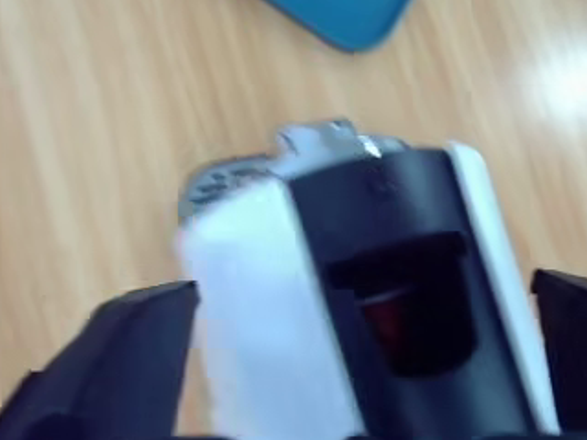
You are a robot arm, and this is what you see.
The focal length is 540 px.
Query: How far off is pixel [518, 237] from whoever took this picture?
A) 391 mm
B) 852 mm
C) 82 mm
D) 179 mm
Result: A
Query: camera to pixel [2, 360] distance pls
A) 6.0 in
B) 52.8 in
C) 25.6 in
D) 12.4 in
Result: D
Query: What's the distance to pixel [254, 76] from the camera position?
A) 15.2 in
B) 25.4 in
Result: A
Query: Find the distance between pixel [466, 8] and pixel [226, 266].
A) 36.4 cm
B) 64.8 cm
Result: A
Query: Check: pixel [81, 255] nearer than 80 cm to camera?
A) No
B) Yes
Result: B
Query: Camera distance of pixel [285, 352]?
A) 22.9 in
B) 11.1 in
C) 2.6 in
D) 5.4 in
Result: D
